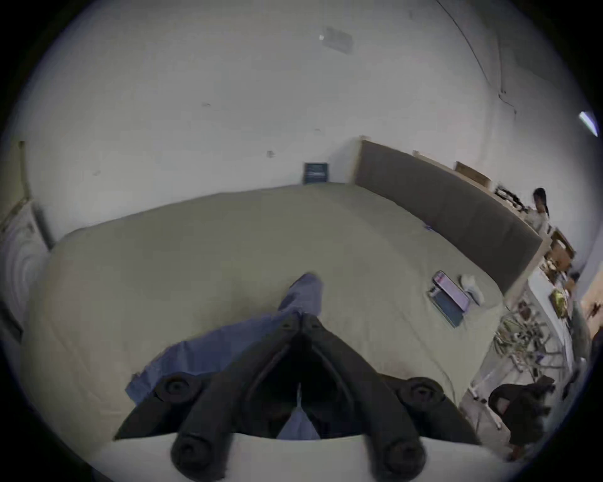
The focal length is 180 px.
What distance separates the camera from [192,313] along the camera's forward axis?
308 millimetres

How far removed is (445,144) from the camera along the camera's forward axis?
157.3 centimetres

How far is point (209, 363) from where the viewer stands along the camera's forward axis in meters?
0.220

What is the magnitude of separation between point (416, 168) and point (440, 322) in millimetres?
687

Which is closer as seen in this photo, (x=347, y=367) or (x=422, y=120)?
(x=347, y=367)

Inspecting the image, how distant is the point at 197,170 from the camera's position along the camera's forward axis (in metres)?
0.742

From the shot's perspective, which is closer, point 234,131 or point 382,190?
point 234,131

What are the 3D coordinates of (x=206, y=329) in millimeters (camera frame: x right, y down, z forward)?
(-186, 171, 290)

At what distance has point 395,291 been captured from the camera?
432 mm

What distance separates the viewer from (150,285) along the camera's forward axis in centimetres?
33.2

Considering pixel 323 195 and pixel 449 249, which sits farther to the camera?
pixel 323 195

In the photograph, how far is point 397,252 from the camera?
1.846 feet

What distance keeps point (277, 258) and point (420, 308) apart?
42.1cm

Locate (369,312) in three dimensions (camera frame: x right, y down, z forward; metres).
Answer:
(0.157, 0.163, 0.375)

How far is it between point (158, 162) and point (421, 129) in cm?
211.0

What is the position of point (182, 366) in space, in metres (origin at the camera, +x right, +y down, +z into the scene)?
(-0.194, 0.203, 0.199)

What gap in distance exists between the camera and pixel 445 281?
471mm

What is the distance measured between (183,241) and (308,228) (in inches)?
16.46

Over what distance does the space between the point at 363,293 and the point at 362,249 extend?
0.589 ft

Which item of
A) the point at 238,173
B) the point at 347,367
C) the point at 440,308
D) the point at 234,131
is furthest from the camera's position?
the point at 238,173

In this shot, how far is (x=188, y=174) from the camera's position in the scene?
727 mm

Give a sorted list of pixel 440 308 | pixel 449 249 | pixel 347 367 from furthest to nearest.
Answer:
pixel 449 249
pixel 440 308
pixel 347 367

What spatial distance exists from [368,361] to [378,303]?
152 mm
